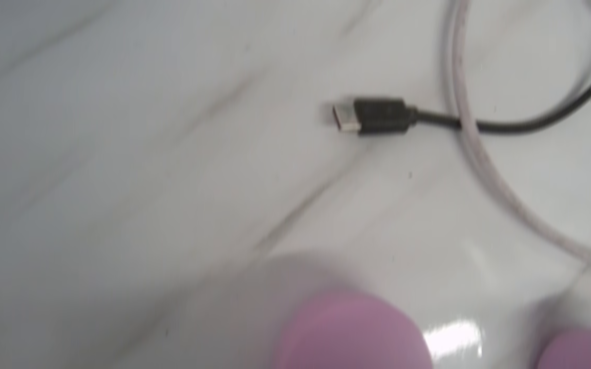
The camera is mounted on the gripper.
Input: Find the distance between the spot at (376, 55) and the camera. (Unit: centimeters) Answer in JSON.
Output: {"result_cm": 11.2}
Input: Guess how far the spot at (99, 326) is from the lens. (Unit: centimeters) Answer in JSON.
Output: {"result_cm": 9.2}
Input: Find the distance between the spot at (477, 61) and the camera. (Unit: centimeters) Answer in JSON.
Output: {"result_cm": 11.9}
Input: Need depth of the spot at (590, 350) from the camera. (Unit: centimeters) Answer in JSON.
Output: {"result_cm": 9.5}
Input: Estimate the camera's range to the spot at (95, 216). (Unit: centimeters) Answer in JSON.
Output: {"result_cm": 9.5}
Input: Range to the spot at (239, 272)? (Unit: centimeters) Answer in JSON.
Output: {"result_cm": 9.9}
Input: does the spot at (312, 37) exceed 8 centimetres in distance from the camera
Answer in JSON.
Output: {"result": true}
